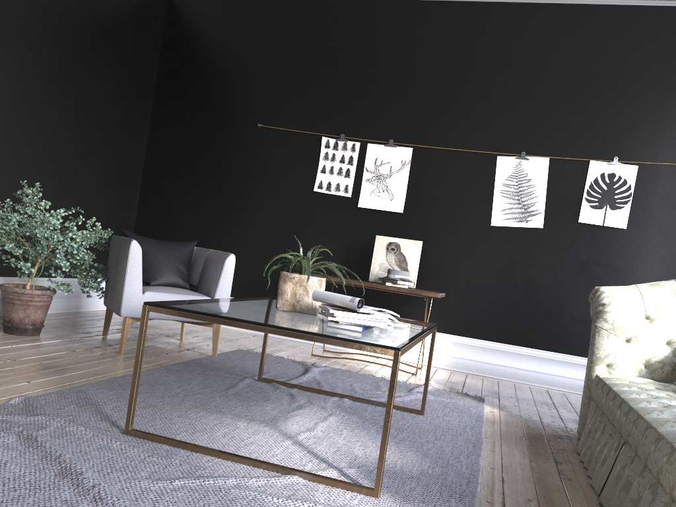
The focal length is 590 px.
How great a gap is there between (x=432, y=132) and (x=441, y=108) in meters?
0.25

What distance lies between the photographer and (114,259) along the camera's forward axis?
4382mm

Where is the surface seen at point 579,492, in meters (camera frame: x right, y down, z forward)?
(1.06, 1.00, 2.57)

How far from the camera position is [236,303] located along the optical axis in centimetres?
297

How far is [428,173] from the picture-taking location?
5680 millimetres

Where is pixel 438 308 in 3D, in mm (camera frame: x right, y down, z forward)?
(959, 416, 5610)

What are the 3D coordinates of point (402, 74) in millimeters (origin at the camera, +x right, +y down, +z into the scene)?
(636, -1886, 5780)

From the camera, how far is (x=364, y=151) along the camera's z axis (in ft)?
19.2

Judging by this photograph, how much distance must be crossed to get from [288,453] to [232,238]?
155 inches

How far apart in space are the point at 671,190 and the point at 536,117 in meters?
1.33

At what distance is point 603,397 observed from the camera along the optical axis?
305 centimetres

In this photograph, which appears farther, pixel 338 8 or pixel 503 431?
pixel 338 8

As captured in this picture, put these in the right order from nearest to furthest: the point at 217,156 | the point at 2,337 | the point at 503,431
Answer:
the point at 503,431
the point at 2,337
the point at 217,156

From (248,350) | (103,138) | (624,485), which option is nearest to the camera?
(624,485)

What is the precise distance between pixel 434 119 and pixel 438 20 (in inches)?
38.5

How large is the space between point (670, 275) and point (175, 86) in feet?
17.3

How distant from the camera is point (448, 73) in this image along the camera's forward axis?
5.66m

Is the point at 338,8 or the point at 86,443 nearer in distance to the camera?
the point at 86,443

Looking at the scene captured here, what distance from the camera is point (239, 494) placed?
2.01 meters

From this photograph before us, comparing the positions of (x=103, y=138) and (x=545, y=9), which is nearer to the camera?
(x=545, y=9)

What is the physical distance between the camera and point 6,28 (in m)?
4.56

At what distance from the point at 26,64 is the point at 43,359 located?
2.63m

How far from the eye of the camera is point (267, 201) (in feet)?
20.0
